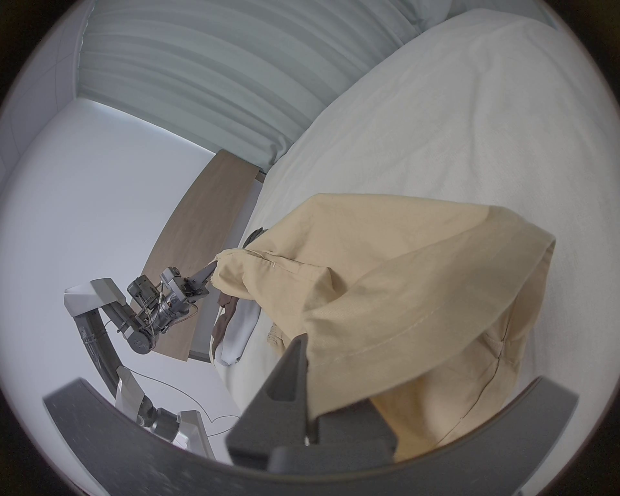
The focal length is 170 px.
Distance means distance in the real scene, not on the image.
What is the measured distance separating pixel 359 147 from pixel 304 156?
1.362ft

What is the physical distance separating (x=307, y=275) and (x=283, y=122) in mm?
1247

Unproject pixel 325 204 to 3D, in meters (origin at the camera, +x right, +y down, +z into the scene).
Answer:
(0.020, -0.053, 0.200)

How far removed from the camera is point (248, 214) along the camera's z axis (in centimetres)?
121.6

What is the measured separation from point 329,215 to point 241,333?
1.369ft

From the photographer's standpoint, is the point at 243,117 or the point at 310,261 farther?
the point at 243,117

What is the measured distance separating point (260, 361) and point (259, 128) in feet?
4.561

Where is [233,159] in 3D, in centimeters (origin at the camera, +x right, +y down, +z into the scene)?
(-64.1, -74.7, 123.5)

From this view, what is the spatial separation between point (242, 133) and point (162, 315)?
1308mm

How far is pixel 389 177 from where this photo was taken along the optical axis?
0.770 feet

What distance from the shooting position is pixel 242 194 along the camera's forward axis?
3.971 ft

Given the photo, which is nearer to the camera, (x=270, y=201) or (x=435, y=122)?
(x=435, y=122)

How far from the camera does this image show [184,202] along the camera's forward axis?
929mm

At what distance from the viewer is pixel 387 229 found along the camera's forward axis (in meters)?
0.148

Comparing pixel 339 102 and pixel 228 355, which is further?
pixel 339 102

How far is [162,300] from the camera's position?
274 mm

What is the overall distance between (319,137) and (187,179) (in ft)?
3.455

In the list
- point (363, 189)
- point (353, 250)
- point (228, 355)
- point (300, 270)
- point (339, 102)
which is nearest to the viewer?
point (353, 250)

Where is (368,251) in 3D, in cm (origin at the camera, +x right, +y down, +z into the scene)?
(6.0, 0.3, 16.5)

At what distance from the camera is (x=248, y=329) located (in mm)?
419

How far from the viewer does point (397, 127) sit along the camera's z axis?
26.2 cm

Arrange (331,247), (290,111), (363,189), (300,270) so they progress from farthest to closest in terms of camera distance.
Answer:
(290,111), (363,189), (300,270), (331,247)

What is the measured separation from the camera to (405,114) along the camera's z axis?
0.836 ft
